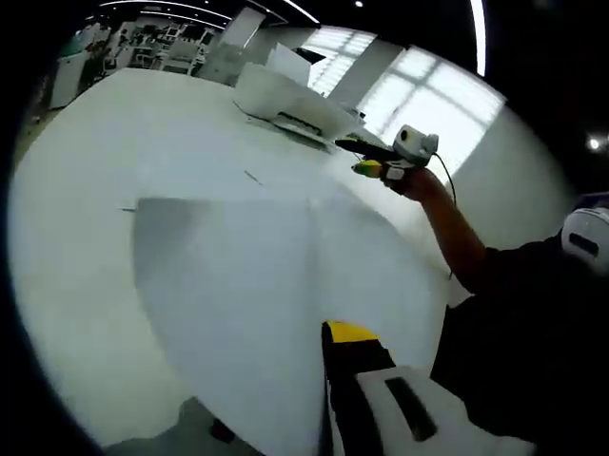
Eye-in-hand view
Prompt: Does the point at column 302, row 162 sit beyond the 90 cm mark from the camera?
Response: no

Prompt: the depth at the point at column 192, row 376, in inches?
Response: 2.7 in

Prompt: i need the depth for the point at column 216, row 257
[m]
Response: 0.135 m

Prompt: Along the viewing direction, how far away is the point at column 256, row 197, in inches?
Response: 8.7 in

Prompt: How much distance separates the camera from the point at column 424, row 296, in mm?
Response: 282 mm

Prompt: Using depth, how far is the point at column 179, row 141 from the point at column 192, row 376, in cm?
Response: 27.0 cm

